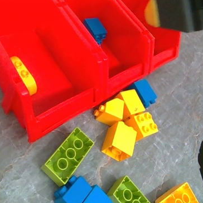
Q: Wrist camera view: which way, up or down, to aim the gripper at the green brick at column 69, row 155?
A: Down
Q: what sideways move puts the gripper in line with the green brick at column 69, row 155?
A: 2.6 cm left
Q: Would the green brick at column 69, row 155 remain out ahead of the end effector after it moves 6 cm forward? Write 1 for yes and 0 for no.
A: 1
